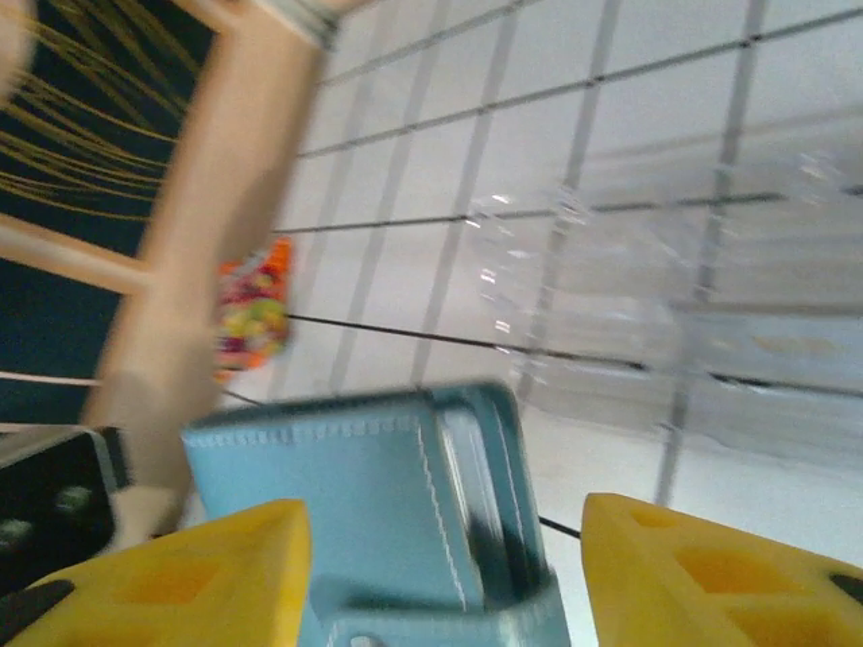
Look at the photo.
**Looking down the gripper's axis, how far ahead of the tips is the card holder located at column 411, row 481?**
0.007 m

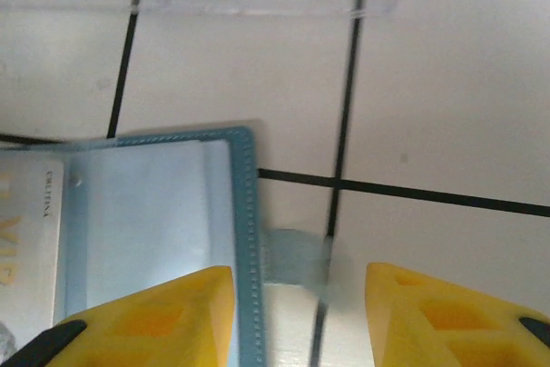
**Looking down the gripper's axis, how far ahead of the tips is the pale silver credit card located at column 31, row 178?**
0.058 m

